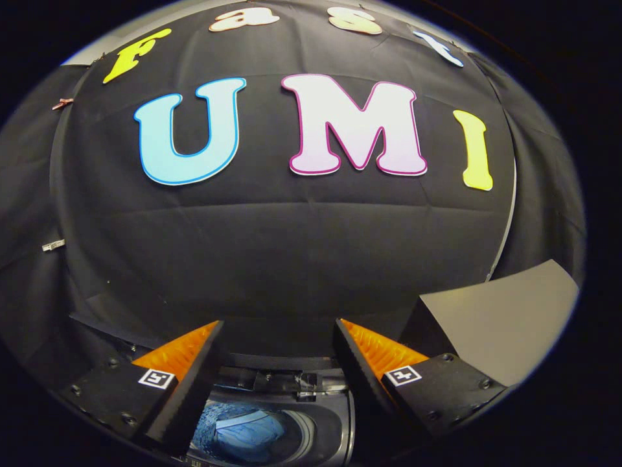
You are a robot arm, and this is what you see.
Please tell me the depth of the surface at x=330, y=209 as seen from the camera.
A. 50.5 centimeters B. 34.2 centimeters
A.

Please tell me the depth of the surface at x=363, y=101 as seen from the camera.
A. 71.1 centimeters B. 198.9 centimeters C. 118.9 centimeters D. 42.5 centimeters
D.

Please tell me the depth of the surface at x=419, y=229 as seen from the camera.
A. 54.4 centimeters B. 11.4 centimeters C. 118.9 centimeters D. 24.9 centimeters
A.

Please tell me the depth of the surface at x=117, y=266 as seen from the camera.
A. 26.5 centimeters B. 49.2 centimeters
B.

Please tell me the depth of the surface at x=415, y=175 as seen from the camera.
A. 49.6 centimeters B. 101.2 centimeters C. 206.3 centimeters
A.

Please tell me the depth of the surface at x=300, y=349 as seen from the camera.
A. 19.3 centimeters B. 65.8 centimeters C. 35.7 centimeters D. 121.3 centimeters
B.

